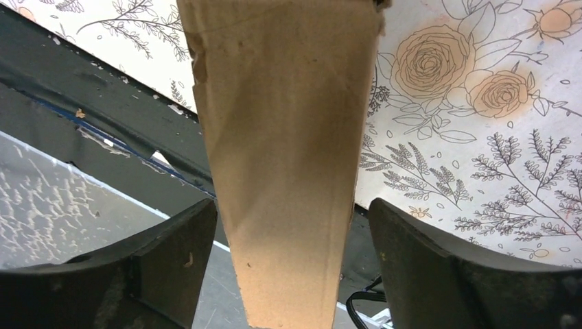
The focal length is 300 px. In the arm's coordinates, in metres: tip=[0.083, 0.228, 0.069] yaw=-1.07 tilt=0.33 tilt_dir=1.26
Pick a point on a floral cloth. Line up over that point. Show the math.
Floral cloth: pixel (471, 149)
Spot straight below the gripper: (292, 204)
Gap right in the image ≈ 0.097 m
Gap up in the image ≈ 0.004 m
Image right, in the arm's axes = (cos(yaw), sin(yaw)) = (cos(-1.07), sin(-1.07)) = (0.480, -0.877)
Image up, in the arm's axes = (-sin(yaw), cos(yaw)) = (0.877, 0.480)
Move = gap right × image right + gap up × image up = 0.097 × (0.480, -0.877) + 0.004 × (0.877, 0.480) = (0.050, -0.083) m
New position = tip + move = (0.083, 0.228) + (0.050, -0.083) = (0.133, 0.145) m
Length of the move = √(0.050² + (-0.083)²) = 0.097 m
Already lined up (within 0.02 m)? 0.097 ≥ 0.02, so no
